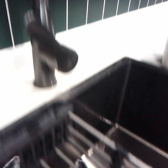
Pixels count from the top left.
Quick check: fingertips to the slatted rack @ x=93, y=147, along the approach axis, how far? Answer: About 0.14 meters
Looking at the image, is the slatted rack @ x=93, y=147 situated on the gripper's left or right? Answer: Right
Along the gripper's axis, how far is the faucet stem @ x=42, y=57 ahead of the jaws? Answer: About 0.23 meters
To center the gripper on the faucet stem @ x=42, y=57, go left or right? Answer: Left
